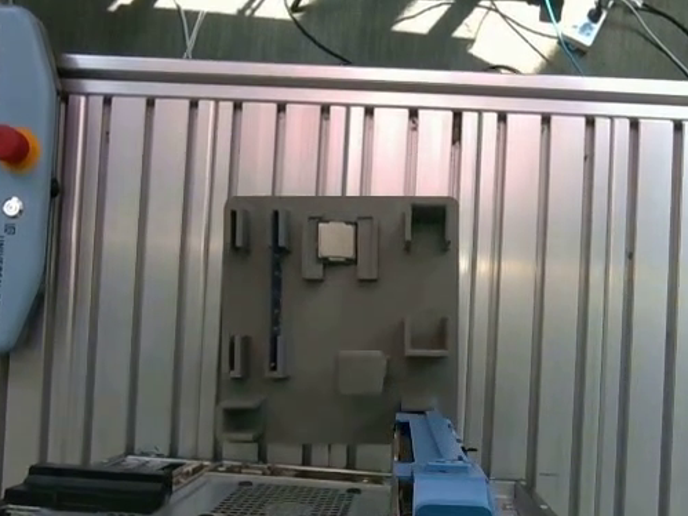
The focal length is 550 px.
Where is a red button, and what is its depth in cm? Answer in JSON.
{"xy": [7, 142], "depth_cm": 43.9}
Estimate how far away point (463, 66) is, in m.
1.340
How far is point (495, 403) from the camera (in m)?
0.488
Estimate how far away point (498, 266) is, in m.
0.493
